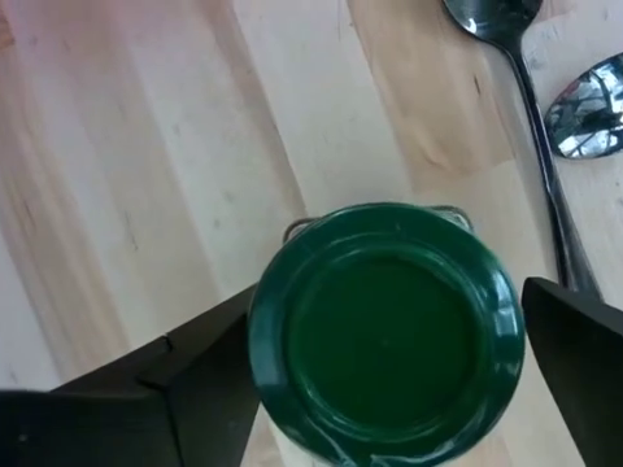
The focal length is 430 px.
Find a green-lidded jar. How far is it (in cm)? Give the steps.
Location: (388, 330)
Edges: (249, 334), (523, 334)
Apparent size = 523 - 249 = 274 px
Physical size ≈ 4.7 cm
Depth = focal length × physical size / apparent size = 430 × 4.7 / 274 = 7.4 cm
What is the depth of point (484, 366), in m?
0.072
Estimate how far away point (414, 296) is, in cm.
7.2
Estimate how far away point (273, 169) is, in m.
0.172
